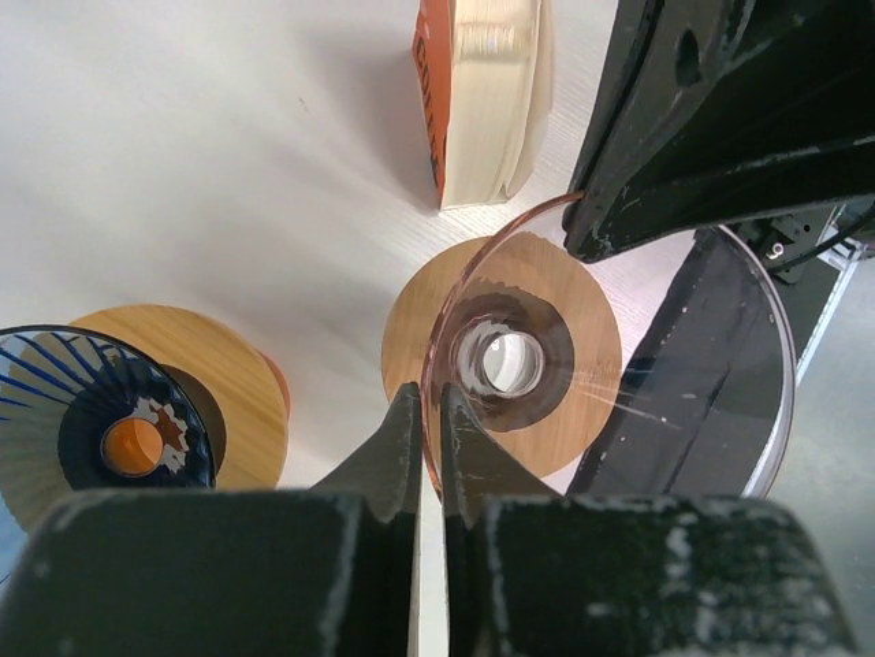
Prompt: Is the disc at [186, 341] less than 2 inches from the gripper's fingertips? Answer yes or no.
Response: no

